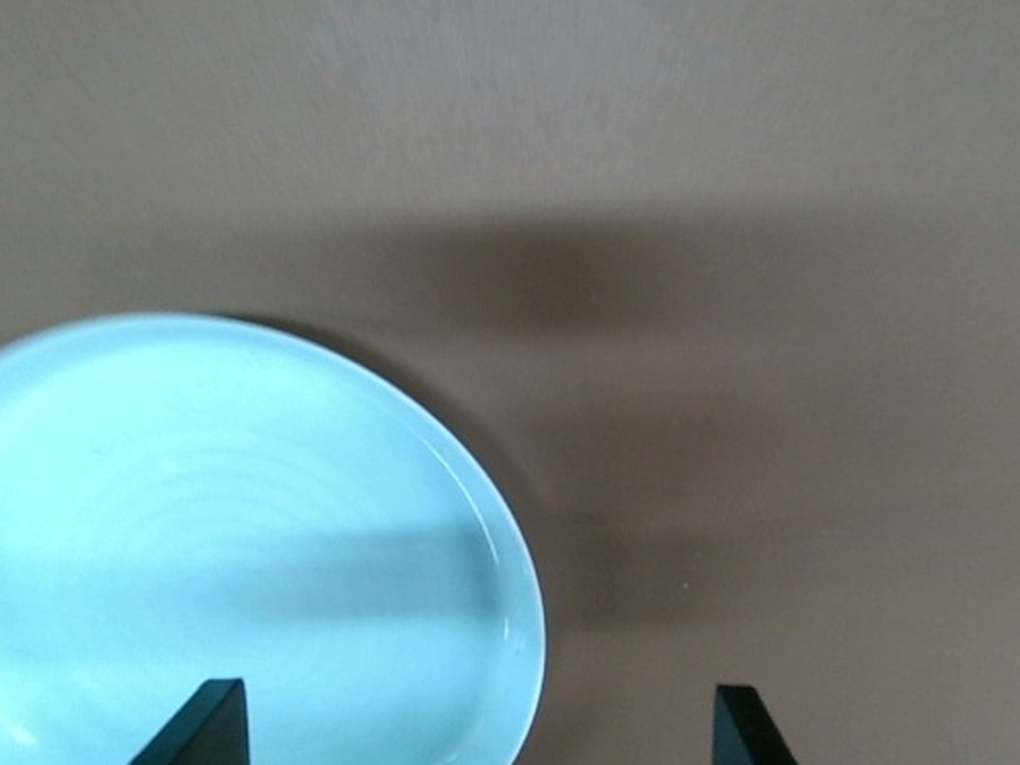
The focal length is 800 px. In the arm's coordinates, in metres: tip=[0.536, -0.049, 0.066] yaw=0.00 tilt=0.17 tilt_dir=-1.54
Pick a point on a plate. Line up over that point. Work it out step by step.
Plate: at (146, 505)
Spot straight below the gripper: (499, 559)
Offset right in the picture ~ -0.101 m
Offset up in the picture ~ 0.016 m
Picture right, in the arm's axes = (cos(yaw), sin(yaw)) = (cos(0.00), sin(0.00)) = (1.000, 0.000)
Picture up, in the arm's axes = (-sin(yaw), cos(yaw)) = (0.000, 1.000)
Move = offset right * picture right + offset up * picture up = -0.101 * (1.000, 0.000) + 0.016 * (0.000, 1.000) = (-0.101, 0.016) m
Goal = tip + move = (0.536, -0.049) + (-0.101, 0.016) = (0.435, -0.033) m
Distance to move = sqrt((-0.101)**2 + 0.016**2) = 0.102 m
Lined up before moving (within 0.02 m)? 0.102 >= 0.02, so no
